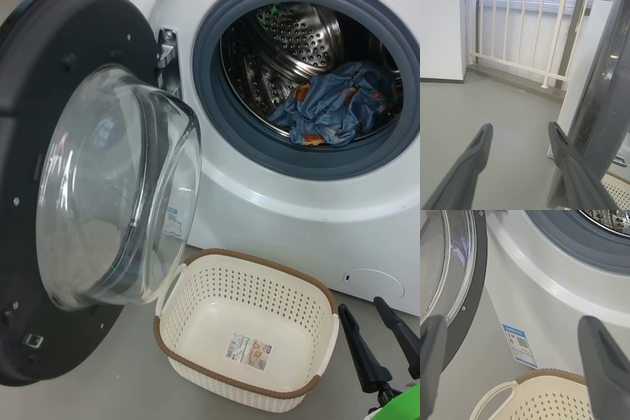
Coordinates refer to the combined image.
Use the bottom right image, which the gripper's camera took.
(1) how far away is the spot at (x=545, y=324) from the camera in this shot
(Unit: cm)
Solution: around 57.3 centimetres
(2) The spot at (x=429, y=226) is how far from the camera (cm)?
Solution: around 42.2 centimetres
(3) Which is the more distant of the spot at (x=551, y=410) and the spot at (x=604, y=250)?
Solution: the spot at (x=551, y=410)
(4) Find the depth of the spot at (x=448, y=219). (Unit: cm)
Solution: around 43.3 centimetres
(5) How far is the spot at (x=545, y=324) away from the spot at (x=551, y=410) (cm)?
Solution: around 13.8 centimetres
